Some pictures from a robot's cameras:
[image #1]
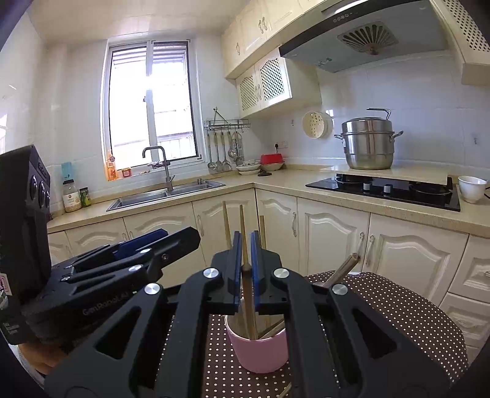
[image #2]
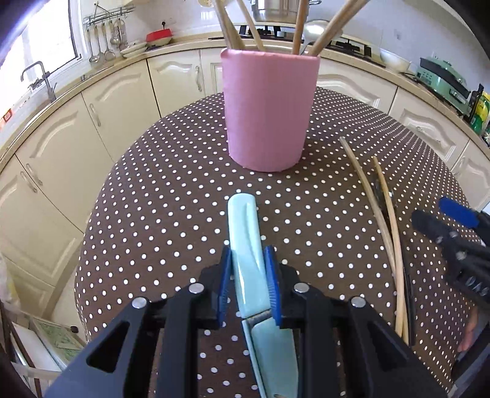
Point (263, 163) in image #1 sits six feet from the camera.
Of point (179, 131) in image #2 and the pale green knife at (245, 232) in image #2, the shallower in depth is the pale green knife at (245, 232) in image #2.
